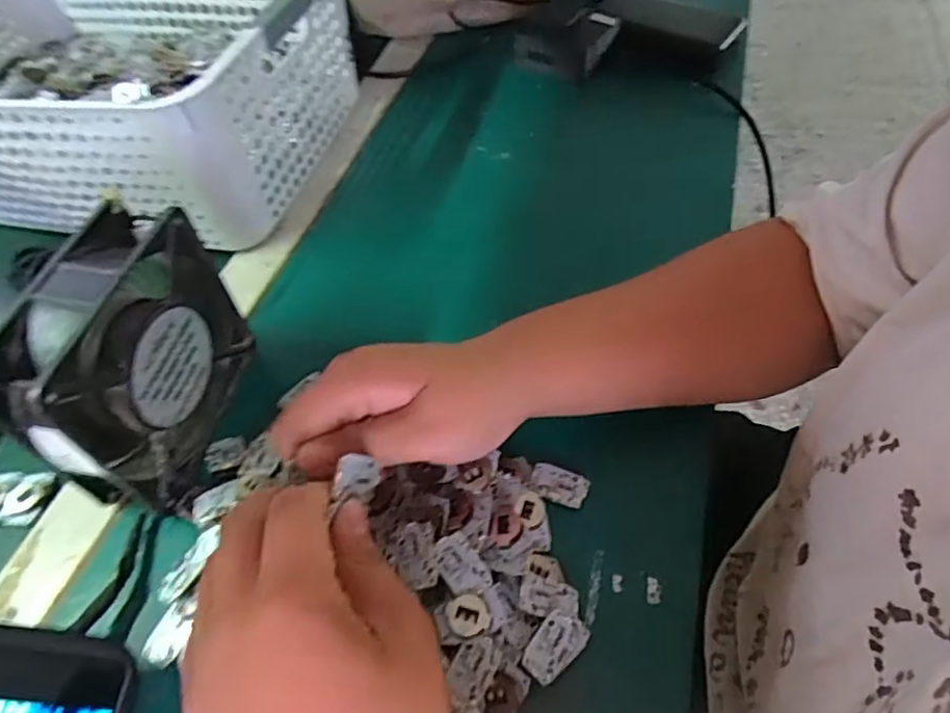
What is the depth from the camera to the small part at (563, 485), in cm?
33.0
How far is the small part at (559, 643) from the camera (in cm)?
27.8
